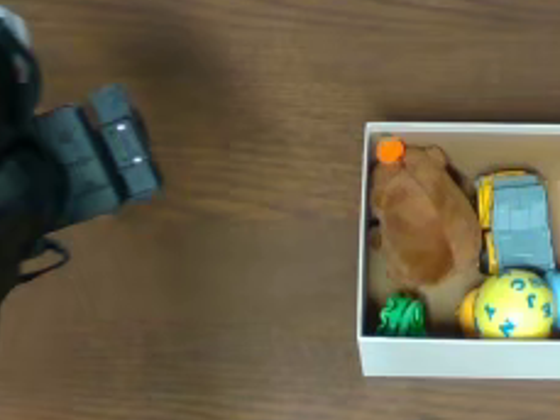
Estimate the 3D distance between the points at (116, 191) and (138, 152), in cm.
2.8
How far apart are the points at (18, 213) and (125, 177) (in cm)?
9.9
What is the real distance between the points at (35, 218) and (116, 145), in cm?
8.1
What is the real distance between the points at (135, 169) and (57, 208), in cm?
5.4
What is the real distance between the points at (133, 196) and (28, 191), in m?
0.09
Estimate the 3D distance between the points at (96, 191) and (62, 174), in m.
0.02
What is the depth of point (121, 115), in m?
0.66
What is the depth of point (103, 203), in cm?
65.0
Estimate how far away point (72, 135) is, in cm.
63.7
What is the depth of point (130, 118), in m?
0.66
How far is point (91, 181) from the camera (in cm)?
64.6
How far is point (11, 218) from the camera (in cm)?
53.1
